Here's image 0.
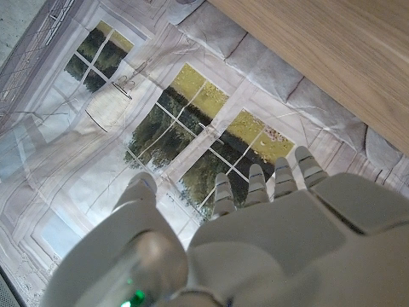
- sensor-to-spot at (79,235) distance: 47cm
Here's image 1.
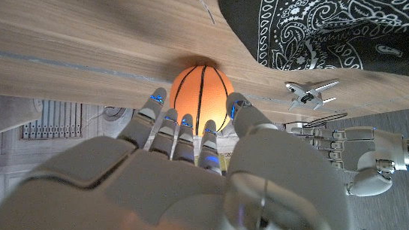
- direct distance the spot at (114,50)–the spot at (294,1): 24cm
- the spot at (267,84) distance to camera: 39cm
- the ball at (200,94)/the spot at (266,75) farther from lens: the spot at (266,75)
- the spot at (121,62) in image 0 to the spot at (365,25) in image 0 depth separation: 36cm
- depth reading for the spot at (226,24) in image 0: 52cm
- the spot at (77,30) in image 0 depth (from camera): 68cm
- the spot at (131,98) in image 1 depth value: 47cm
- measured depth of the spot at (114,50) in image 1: 26cm
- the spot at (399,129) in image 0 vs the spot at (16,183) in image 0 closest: the spot at (399,129) in image 0
